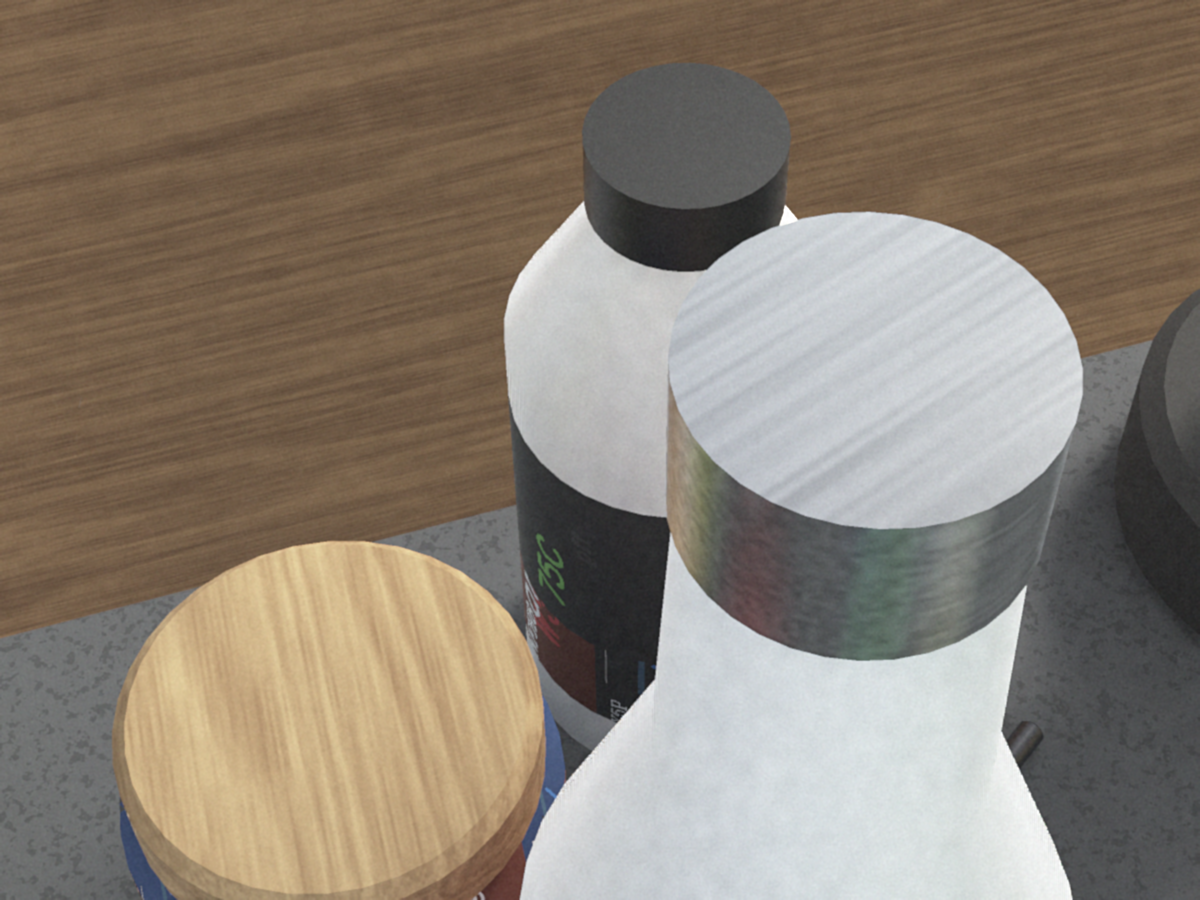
* **front-most of the surface at <657, 591>, the surface at <177, 845>:** The surface at <177, 845>.
* **spatial distance the surface at <654, 427> to the surface at <357, 728>:** 7.0 centimeters.
* **the surface at <654, 427>/the surface at <934, 289> closer to camera:** The surface at <934, 289>.
